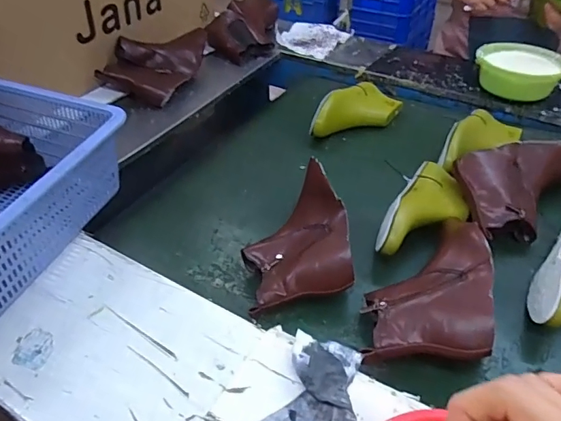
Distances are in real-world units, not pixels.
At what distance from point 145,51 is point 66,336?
678 mm

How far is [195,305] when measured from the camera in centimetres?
60.8

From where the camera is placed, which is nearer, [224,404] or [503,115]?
[224,404]

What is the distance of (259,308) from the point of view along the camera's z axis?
0.622m

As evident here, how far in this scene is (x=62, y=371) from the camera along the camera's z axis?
1.787 ft

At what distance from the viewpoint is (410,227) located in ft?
2.242

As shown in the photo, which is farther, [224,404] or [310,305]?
[310,305]

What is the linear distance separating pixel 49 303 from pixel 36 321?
1.16 inches

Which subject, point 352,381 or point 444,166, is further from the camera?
point 444,166

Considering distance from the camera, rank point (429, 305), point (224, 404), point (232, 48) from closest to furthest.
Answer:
point (224, 404)
point (429, 305)
point (232, 48)

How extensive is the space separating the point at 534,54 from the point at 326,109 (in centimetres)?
50.5

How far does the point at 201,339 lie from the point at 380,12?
86.52 inches

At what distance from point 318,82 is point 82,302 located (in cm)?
81.1

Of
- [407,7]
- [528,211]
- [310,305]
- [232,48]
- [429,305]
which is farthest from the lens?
[407,7]

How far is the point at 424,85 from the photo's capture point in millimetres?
1074

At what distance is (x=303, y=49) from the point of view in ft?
4.032

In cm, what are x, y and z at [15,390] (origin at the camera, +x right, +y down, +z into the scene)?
(-31.1, 21.1, 53.4)

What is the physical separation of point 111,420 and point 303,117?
0.774 m

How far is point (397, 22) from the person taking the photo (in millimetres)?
2322

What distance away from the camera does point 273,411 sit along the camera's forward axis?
1.636ft

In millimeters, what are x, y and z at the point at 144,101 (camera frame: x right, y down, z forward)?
(-299, -239, 1000)

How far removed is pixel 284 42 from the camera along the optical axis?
1.232 meters

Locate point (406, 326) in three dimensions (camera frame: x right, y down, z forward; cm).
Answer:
(15.3, 14.0, 55.0)
